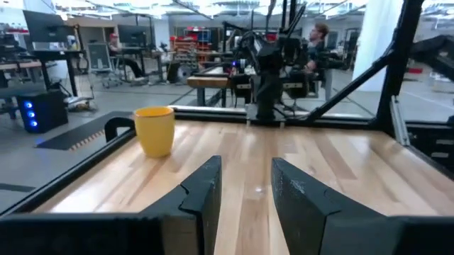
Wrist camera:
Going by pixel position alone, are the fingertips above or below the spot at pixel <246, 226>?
Above.
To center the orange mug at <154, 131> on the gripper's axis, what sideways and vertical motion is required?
Left 17.0 centimeters, then down 11.7 centimeters.
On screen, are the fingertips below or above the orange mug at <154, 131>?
Below.
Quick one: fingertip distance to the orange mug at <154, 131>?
~42.0 centimeters.
